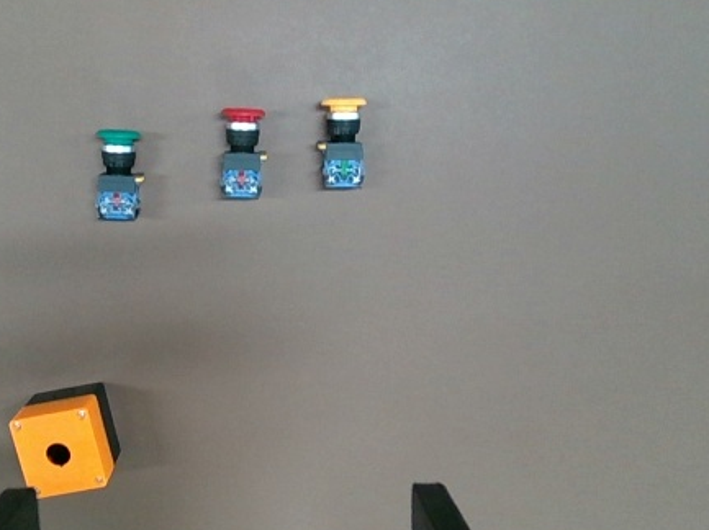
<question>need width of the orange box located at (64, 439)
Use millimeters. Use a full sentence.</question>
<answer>The orange box located at (64, 439) is approximately 88 millimeters in width.</answer>
